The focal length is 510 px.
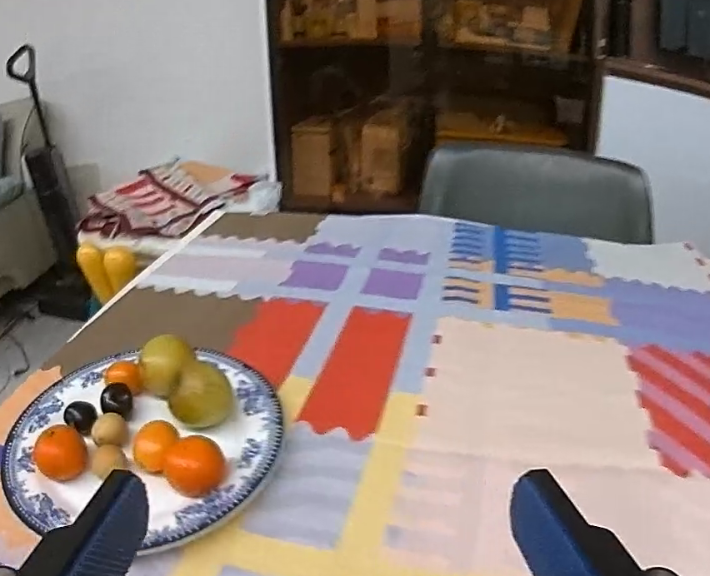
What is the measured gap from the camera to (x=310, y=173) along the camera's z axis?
58.21 inches

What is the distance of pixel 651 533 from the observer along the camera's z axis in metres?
0.27

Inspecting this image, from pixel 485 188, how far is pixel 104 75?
5.371 feet

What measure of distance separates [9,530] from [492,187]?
731mm

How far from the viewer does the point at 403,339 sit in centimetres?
47.1

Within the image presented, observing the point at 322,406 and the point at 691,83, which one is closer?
the point at 322,406

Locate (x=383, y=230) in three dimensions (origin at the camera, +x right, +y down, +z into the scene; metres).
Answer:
(0.040, -0.079, 0.709)

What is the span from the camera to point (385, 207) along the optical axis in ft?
4.72

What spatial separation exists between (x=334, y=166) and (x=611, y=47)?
88.0 cm

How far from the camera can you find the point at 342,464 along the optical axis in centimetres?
33.7

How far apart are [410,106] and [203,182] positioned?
0.70m

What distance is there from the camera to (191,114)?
67.81 inches

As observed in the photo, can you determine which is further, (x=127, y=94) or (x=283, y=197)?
(x=127, y=94)

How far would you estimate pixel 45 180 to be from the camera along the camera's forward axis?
1.70 metres

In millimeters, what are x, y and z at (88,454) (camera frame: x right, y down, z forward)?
(-197, 120, 330)

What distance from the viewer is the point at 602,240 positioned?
2.369ft

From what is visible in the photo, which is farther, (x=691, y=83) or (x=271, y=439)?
(x=691, y=83)

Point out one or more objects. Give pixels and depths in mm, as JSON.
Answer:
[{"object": "patchwork tablecloth", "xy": [489, 423], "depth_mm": 370}]
